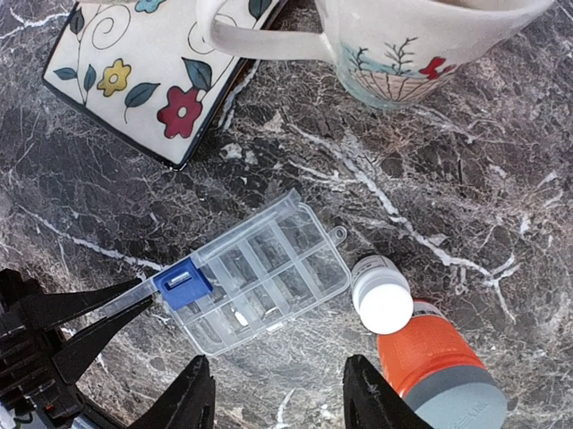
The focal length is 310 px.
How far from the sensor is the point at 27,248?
270 millimetres

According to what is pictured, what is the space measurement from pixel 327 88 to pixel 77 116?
0.23 m

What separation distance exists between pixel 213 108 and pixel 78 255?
0.638ft

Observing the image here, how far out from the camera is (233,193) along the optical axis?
8.47 inches

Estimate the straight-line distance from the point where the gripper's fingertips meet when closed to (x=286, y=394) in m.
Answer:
0.16

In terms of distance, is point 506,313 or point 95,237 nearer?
point 506,313

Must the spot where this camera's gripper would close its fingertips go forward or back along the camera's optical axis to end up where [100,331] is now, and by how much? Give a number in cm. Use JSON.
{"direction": "forward", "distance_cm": 5.6}

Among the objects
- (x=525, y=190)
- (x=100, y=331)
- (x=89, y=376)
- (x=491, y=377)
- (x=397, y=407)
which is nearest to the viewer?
(x=397, y=407)

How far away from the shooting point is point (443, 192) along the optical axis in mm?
187

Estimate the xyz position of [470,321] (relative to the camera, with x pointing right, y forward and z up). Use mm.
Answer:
(145, 190, -80)

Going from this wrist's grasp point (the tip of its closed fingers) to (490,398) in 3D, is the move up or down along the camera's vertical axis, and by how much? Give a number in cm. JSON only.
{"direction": "down", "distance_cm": 2.5}

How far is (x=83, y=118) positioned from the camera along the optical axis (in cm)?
23.7

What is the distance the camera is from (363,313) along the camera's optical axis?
14.7cm

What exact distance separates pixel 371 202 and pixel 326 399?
0.16 m

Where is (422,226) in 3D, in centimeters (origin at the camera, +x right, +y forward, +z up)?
(9.8, 19.2, -0.8)

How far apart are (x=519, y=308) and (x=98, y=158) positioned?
1.222 ft

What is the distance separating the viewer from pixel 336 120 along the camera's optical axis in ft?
0.65

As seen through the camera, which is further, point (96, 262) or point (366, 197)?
point (96, 262)

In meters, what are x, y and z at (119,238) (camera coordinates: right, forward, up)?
(-0.136, 0.239, -0.020)

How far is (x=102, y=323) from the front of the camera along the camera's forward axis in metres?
0.15

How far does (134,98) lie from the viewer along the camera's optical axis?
21.2 cm

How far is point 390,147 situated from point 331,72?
0.215ft

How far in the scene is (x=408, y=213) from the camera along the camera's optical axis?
0.635 feet

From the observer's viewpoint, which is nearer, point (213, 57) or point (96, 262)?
point (213, 57)

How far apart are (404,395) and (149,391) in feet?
0.82

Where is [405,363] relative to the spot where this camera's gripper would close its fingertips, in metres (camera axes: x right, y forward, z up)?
(0.063, 0.039, -0.022)

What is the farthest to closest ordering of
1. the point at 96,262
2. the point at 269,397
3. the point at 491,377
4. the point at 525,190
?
the point at 96,262 → the point at 269,397 → the point at 525,190 → the point at 491,377
